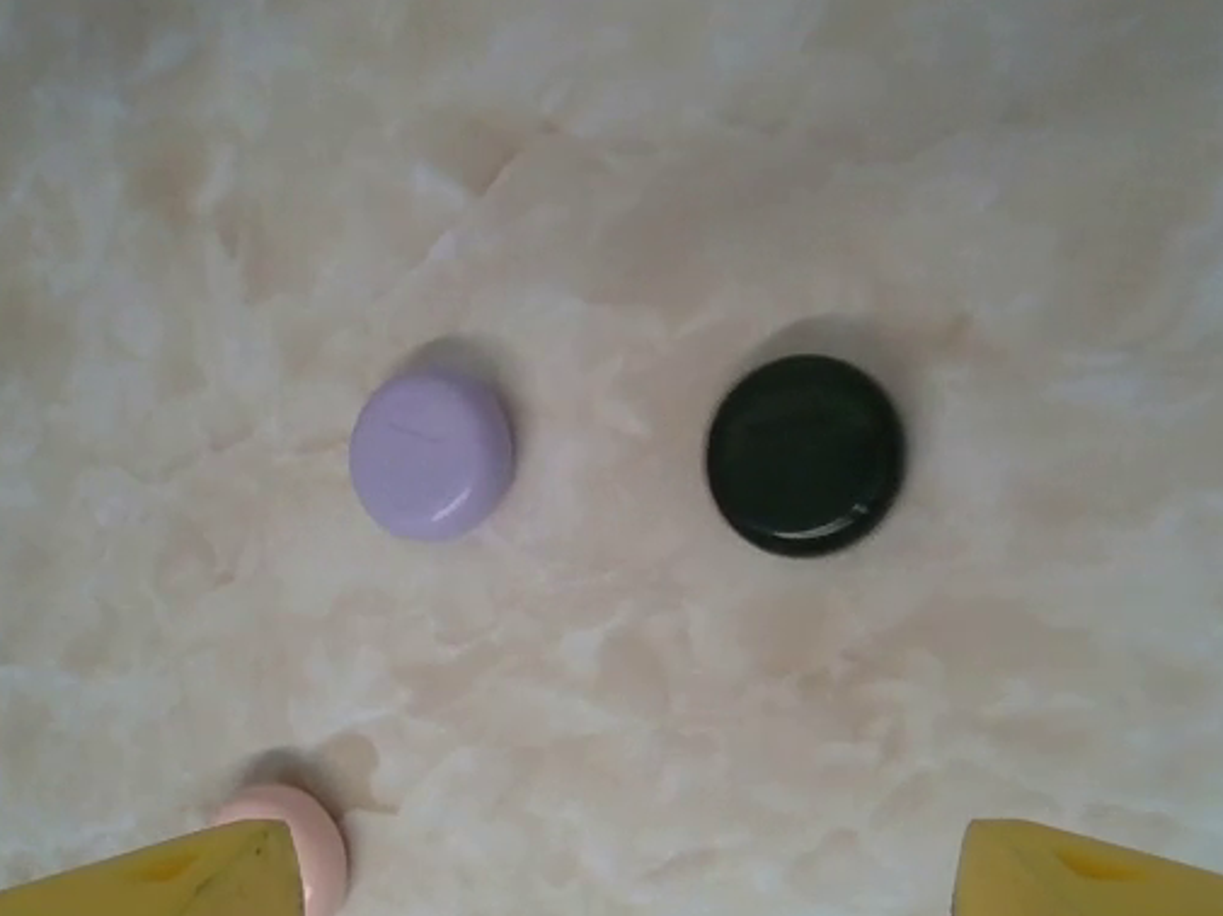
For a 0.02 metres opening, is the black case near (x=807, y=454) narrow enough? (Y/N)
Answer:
N.
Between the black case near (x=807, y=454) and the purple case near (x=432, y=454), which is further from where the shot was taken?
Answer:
The purple case.
